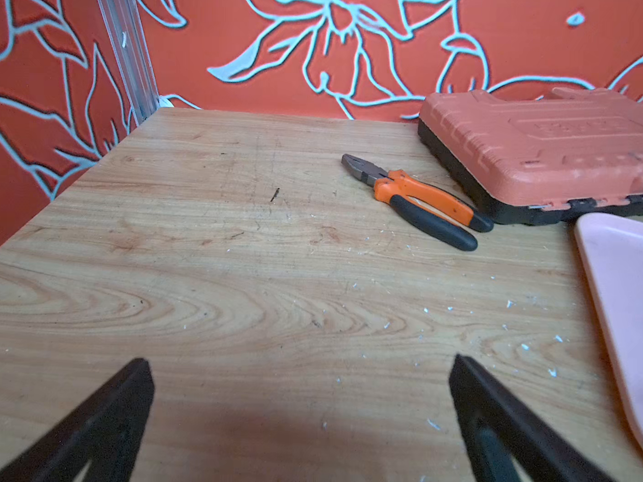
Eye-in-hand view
Operator question: is the pliers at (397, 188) on the right of the gripper?
yes
how far in front of the tool tip is the orange case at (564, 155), along the approach
About 20.8cm along the axis.
What's the depth to the pliers?
Roughly 31.4cm.
Which way should the end effector shift to line up with the orange case, left or right?
Right, I think.
